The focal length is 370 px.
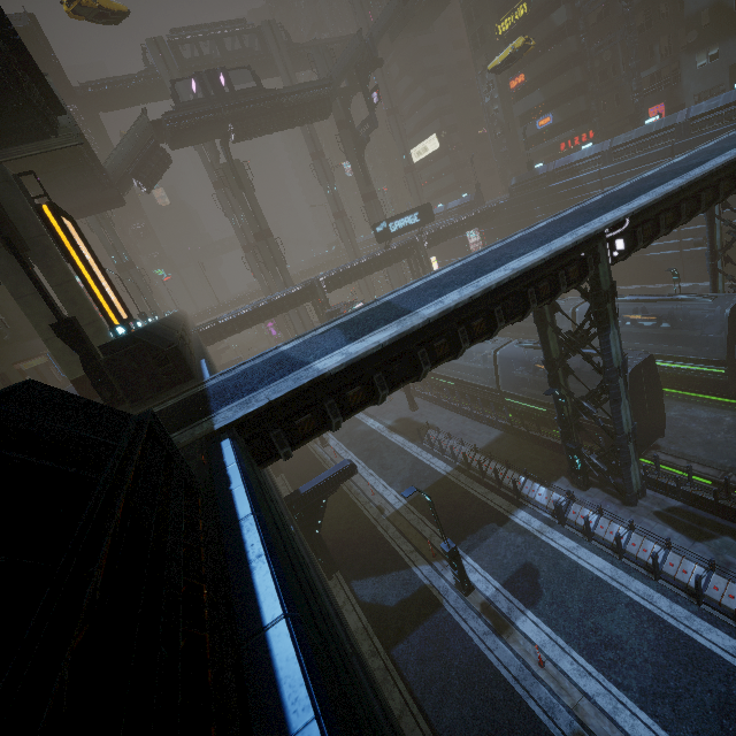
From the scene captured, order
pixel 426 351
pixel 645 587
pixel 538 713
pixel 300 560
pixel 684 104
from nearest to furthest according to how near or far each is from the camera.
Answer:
pixel 300 560 → pixel 426 351 → pixel 538 713 → pixel 645 587 → pixel 684 104

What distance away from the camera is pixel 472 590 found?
14.8 metres

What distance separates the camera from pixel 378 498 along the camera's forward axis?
22.1m

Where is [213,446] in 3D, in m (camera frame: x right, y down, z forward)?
(-2.63, 1.34, 6.25)

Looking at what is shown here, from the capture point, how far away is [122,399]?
1170cm

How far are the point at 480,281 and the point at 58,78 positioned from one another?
56.2 meters

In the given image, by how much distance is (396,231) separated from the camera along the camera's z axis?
127 feet

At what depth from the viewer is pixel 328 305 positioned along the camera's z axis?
3969 centimetres

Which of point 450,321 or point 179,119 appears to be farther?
point 179,119

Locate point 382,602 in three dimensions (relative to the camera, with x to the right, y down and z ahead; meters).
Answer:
(0.62, 10.12, 15.91)

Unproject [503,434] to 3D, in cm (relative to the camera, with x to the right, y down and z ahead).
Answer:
(860, 421, 2342)

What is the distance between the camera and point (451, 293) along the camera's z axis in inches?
369

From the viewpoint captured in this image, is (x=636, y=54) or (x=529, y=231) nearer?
(x=529, y=231)

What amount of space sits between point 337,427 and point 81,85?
60537mm

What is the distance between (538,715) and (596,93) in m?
55.9

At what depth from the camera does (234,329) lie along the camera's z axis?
117ft

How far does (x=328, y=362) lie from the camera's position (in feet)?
25.5

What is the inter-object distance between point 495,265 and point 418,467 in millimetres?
15849

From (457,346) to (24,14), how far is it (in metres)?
50.2

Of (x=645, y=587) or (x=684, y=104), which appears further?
(x=684, y=104)

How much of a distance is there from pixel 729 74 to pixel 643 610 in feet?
159

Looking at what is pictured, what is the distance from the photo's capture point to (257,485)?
5543mm

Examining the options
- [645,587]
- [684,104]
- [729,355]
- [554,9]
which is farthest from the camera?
[554,9]
